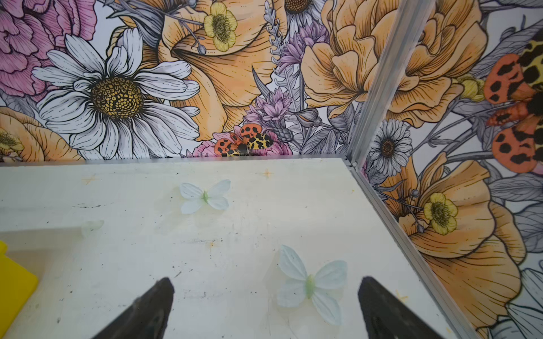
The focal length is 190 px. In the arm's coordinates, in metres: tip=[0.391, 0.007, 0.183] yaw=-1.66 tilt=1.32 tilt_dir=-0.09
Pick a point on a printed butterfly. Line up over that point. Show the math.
Printed butterfly: pixel (251, 139)
Going straight down, the gripper lands: below the image
Gap right in the image ≈ -0.029 m
Gap up in the image ≈ 0.397 m
Image right, in the arm's axes = (cos(yaw), sin(yaw)) = (cos(-1.66), sin(-1.66)) = (-0.089, -0.996)
Image up, in the arm's axes = (-sin(yaw), cos(yaw)) = (0.996, -0.089)
Move = gap right · image right + gap up · image up = -0.029 · (-0.089, -0.996) + 0.397 · (0.996, -0.089) = (0.398, -0.006) m
New position = tip + move = (0.391, 0.007) + (0.398, -0.006) = (0.789, 0.001) m
Distance to move = √(0.398² + (-0.006)²) = 0.398 m
Lined up before moving (within 0.02 m)? 0.398 ≥ 0.02, so no
